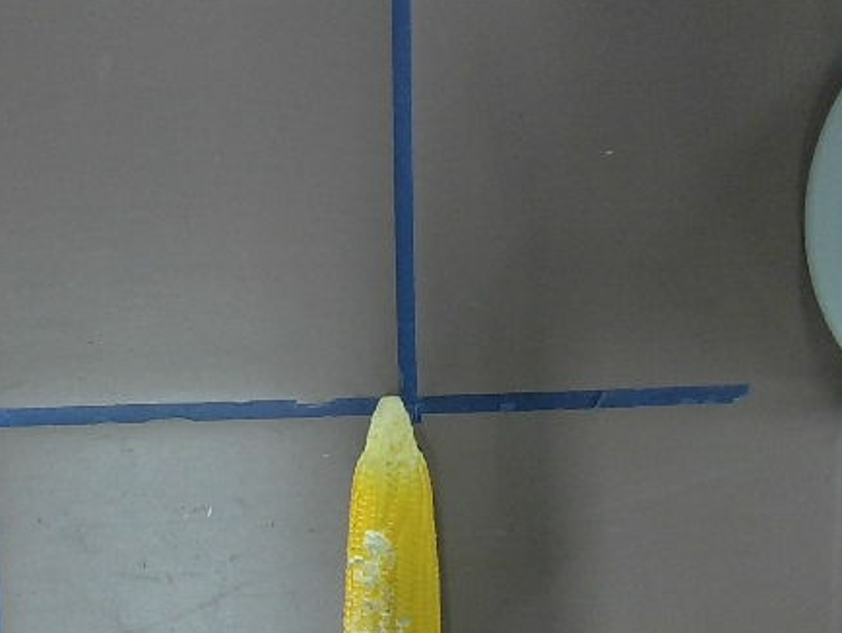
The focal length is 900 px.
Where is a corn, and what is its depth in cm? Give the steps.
Pixel: (392, 628)
Endpoints: (346, 571), (437, 571)
Apparent size = 437 − 346 = 91 px
True size ≈ 4.9 cm
Distance from the camera = focal length × true size / apparent size = 900 × 4.9 / 91 = 48.5 cm
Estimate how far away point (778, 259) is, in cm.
47.9
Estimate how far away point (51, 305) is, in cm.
48.3
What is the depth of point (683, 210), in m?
0.476
